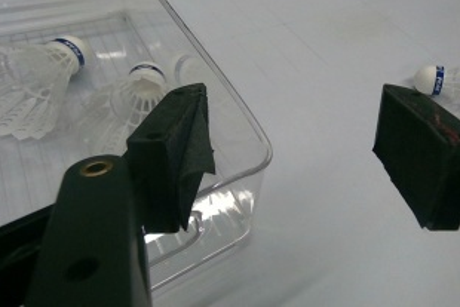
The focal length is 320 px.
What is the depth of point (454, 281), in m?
0.188
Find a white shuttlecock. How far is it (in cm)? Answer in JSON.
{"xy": [17, 74], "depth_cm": 19.7}
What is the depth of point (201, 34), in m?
0.302
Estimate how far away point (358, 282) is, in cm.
17.9
